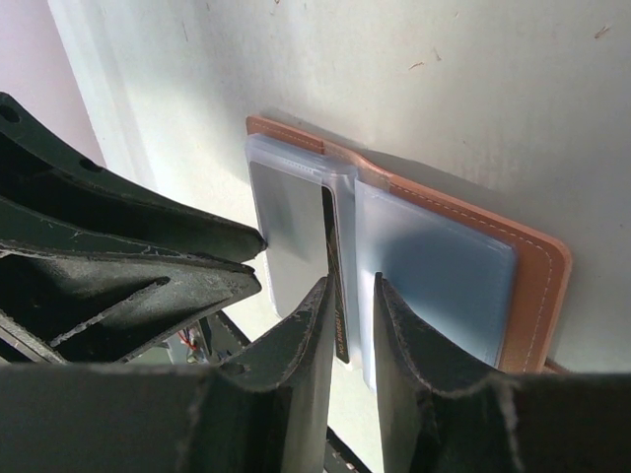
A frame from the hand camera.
**Question:** What is the distance between the camera and point 451,49? Roughly is fine. Don't use digits.
**Answer:** Ten centimetres

**Question:** Point 618,92 and point 57,272: how much farther off is the second one? Roughly is fine. Don't use digits.
**Answer:** Nine centimetres

**Question:** So how far away from us is point 96,31 in this picture? Roughly is fine. Don't use digits.
**Answer:** Forty-two centimetres

**Question:** Find the distance between point 606,334 and the camera. Roughly is fine. Don't use digits.
**Answer:** Nine centimetres

**Question:** the depth at point 320,247? Roughly is fine. Don't use digits.
**Answer:** Seventeen centimetres

**Question:** What's the range from the camera to point 221,105? Roughly is fine. Don't use digits.
**Answer:** Twenty-four centimetres

**Question:** Checking: how far is point 606,334 from point 320,247? Roughly is fine. Don't use digits.
**Answer:** Ten centimetres

